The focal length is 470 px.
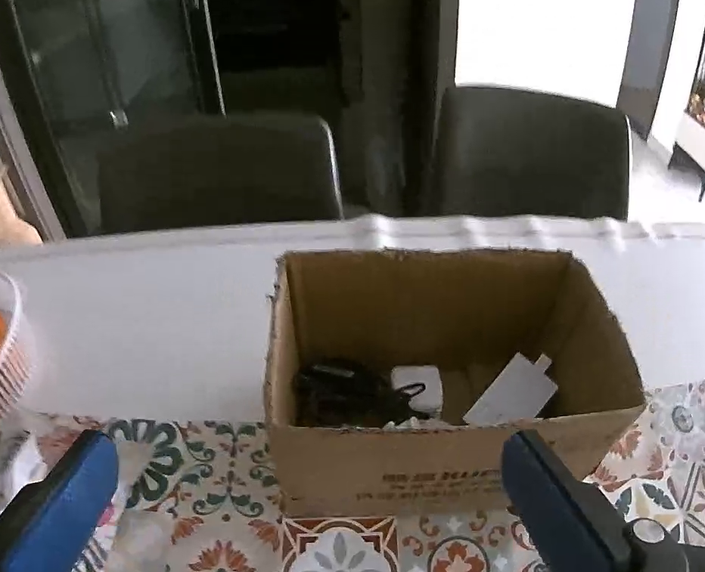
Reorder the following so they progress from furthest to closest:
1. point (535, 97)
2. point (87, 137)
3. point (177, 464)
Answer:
point (87, 137) → point (535, 97) → point (177, 464)

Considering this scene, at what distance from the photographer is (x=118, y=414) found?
0.404m

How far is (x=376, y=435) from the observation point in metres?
0.233

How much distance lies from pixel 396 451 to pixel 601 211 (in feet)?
2.387

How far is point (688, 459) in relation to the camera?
0.358 m

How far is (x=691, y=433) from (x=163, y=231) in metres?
0.709

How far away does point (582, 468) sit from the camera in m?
0.286

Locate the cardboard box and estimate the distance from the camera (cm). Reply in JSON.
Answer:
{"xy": [455, 469], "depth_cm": 26.8}

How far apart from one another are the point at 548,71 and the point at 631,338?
1.128 meters

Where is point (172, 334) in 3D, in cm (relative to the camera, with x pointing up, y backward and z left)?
(-5.3, -48.2, 19.7)

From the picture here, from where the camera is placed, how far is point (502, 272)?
35.0 cm

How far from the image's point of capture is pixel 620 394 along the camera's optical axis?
10.69 inches

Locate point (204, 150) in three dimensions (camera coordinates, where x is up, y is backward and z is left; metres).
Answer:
(0.195, -0.619, 0.207)

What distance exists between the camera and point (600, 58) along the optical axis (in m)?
1.230

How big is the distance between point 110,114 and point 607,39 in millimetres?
1687

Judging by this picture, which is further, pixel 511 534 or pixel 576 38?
pixel 576 38

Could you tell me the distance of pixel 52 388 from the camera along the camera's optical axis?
1.382 feet

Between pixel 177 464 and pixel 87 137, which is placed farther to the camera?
pixel 87 137
